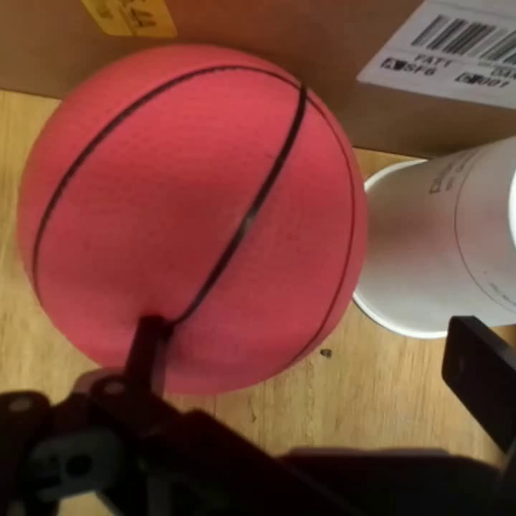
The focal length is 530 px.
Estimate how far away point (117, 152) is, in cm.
14.0
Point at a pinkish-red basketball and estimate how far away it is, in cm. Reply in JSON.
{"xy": [193, 208], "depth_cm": 14.0}
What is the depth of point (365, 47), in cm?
15.8
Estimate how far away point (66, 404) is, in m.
0.12
